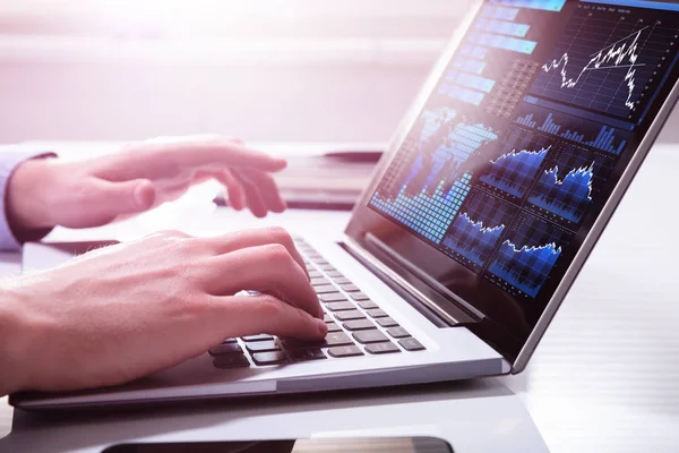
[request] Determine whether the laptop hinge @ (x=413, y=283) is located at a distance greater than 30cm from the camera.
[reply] yep
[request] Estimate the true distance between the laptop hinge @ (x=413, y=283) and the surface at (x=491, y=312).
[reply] 8.6cm
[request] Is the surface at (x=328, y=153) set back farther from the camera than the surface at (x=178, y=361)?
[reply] yep
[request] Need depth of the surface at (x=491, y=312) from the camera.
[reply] 58.3cm
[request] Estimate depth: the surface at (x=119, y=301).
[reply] 53.3cm
